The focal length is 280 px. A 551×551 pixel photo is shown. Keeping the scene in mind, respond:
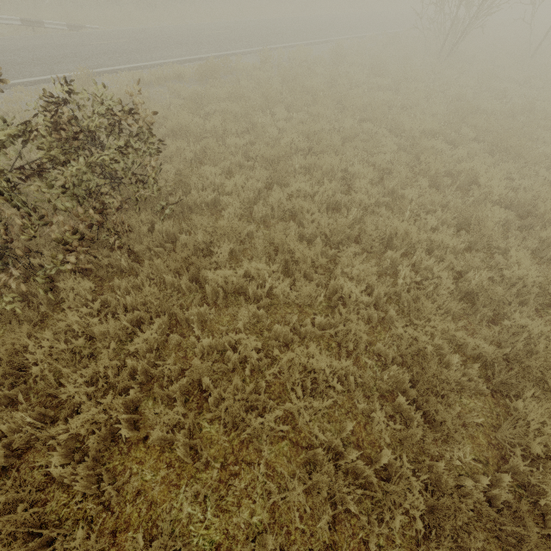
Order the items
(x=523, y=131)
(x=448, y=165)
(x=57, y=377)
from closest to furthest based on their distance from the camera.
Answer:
(x=57, y=377) → (x=448, y=165) → (x=523, y=131)

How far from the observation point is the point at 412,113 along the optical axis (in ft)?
30.2

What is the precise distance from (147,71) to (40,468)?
43.7 ft

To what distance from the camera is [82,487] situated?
2.61 m

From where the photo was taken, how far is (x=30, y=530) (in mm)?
2273

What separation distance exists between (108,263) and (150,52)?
12.7 m

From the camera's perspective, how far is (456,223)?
17.3 feet

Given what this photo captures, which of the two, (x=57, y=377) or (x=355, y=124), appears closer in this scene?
(x=57, y=377)

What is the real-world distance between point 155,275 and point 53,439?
7.29 feet

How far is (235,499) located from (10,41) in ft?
64.1

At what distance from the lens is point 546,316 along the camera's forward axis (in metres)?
4.47

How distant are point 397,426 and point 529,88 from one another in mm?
16243

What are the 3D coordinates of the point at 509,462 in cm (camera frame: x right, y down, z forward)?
(248, 199, 292)

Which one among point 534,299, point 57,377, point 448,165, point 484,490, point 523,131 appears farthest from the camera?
point 523,131

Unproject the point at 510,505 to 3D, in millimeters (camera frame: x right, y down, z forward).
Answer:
(2408, 2364, 2828)

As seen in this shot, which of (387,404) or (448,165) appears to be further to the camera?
(448,165)

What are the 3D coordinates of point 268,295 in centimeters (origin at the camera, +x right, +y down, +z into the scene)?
(-12, 33, 448)

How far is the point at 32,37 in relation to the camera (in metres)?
13.1

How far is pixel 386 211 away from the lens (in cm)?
554

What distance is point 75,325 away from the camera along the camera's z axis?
3.37m

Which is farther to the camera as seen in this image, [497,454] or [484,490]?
[497,454]

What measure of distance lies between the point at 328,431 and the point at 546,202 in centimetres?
646

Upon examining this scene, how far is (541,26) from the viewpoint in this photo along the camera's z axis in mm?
24453
